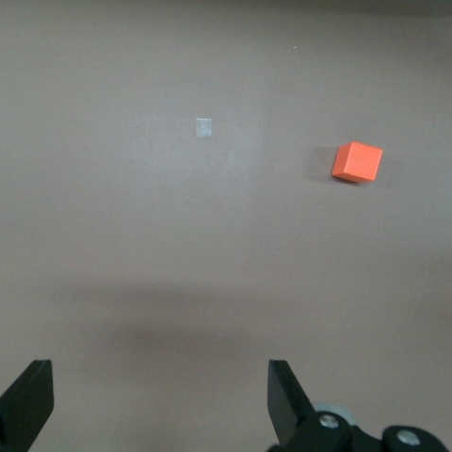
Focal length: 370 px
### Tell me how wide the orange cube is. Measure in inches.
2.4 inches.

